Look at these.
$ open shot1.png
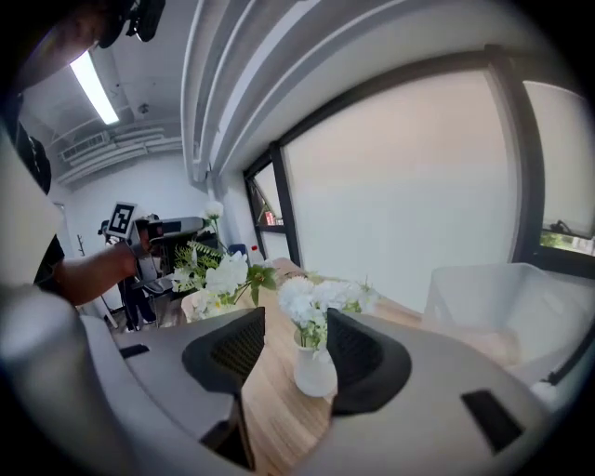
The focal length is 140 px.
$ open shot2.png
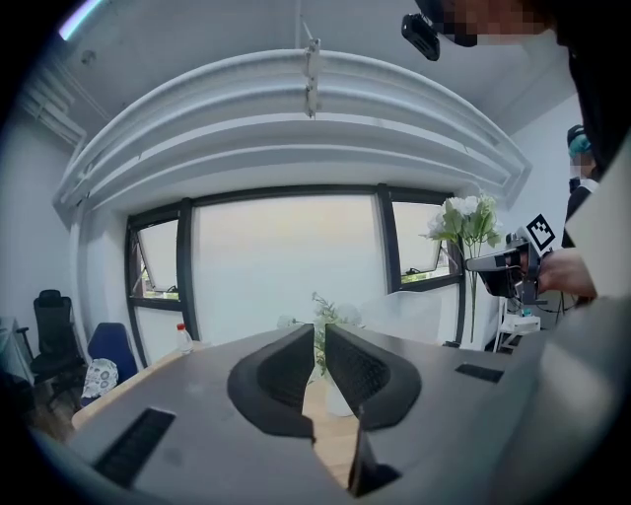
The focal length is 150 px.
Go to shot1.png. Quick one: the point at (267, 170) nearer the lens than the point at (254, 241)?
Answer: yes
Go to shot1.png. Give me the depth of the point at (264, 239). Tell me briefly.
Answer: 2.02 metres, roughly.
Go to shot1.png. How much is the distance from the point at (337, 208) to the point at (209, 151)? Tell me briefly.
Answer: Around 1.45 metres, point to point.
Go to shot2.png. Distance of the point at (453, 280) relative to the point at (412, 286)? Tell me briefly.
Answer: About 0.55 metres.
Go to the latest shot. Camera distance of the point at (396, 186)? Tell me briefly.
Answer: It's about 1.09 metres away.
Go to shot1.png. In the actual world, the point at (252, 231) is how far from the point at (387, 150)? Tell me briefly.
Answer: Roughly 1.85 metres.
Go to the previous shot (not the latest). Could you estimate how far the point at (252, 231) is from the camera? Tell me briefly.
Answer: Somewhere near 2.00 metres.
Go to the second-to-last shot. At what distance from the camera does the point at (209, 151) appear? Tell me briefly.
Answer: About 1.22 metres.
